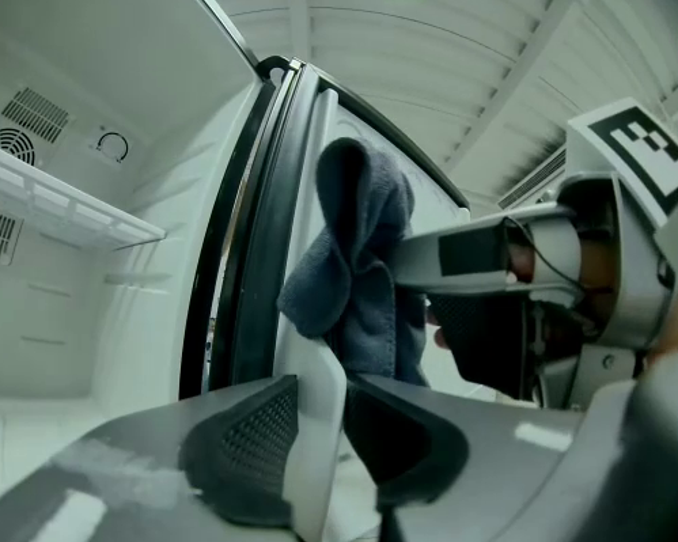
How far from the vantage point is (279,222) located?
12.5 centimetres

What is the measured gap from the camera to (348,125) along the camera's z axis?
20.4 centimetres

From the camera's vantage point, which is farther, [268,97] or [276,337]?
[268,97]

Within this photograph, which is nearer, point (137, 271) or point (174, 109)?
point (137, 271)

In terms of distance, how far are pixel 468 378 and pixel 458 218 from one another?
1.027 feet

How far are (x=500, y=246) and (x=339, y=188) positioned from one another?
70 mm

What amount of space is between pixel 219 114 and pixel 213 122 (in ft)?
0.04

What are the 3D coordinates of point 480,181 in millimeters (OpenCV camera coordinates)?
(1946, -1209, 2438)

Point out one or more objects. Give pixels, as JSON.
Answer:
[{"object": "cloth", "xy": [355, 258]}]

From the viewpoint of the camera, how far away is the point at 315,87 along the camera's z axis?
16.7cm

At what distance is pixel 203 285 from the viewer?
0.409 ft

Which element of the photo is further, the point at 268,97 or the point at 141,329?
the point at 268,97

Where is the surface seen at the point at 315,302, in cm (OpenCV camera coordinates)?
(-1.2, 1.6, 10.3)

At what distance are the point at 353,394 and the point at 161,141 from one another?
36.7 cm

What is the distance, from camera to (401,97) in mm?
1576

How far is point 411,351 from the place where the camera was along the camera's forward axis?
12.4 cm

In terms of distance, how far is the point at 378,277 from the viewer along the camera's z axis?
0.11 m

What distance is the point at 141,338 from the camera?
0.11m
